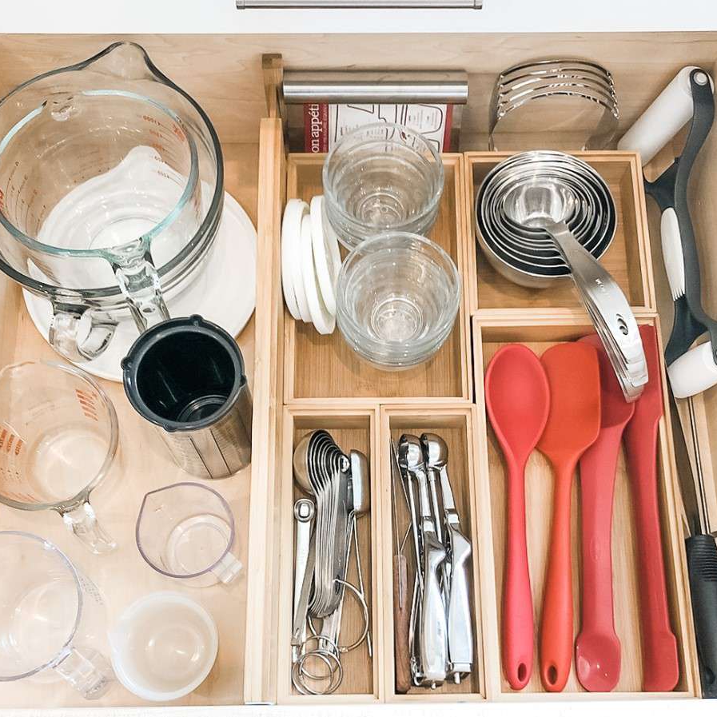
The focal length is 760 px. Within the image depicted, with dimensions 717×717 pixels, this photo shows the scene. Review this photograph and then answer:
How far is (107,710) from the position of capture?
52cm

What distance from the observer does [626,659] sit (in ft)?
2.39

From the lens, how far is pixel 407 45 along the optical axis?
0.76 metres

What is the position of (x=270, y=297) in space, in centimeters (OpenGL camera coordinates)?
(-8, 6, -73)

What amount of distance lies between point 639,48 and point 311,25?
35cm

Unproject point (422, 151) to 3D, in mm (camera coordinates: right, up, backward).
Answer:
(69, 222, -827)

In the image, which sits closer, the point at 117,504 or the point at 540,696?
the point at 540,696

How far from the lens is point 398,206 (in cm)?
87

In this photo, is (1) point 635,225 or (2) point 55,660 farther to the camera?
(1) point 635,225

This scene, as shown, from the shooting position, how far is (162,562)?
747 millimetres

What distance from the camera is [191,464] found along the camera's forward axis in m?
0.74

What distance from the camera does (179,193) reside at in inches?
31.3

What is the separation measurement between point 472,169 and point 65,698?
26.8 inches

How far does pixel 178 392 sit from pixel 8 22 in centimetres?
35

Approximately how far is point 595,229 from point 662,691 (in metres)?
0.46

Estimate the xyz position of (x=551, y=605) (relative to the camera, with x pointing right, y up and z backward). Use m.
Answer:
(0.19, -0.24, -0.73)

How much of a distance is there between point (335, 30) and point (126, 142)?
263 millimetres

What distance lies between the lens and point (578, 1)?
24.6 inches

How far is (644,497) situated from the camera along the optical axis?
747 mm

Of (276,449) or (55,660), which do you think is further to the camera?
(276,449)

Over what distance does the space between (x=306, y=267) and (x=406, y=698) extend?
41 centimetres
